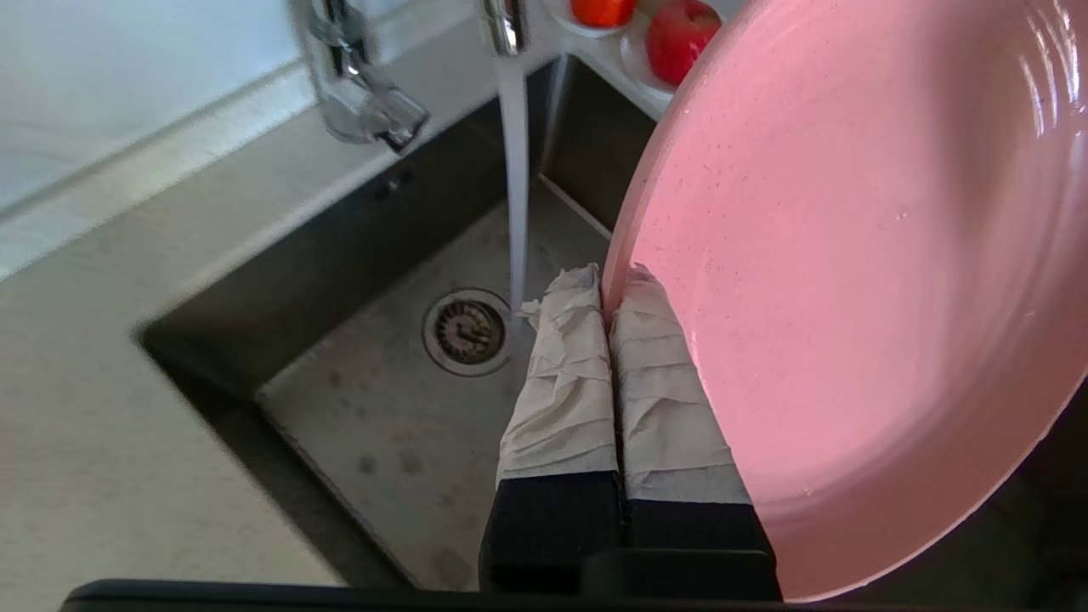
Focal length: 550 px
Query: Measure the width of the drain strainer at 466,315 from the image. Measure in inches.
Result: 3.7
Query: hey which is further back, the chrome tap at 371,113 or the drain strainer at 466,315
Result: drain strainer
